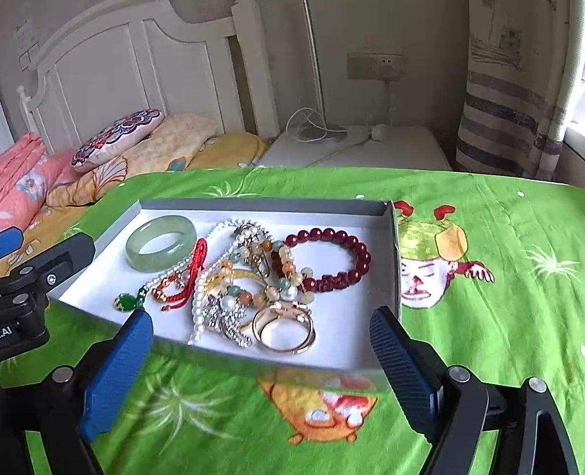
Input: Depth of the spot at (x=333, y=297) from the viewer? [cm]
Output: 22.6 centimeters
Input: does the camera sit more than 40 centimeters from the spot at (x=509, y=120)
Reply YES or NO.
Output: YES
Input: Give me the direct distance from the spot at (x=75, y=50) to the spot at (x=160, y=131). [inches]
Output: 28.4 inches
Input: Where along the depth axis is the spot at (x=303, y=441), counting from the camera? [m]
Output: 0.145 meters
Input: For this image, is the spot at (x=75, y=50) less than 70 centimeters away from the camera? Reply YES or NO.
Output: NO
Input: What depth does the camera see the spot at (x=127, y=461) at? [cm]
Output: 13.0 centimeters
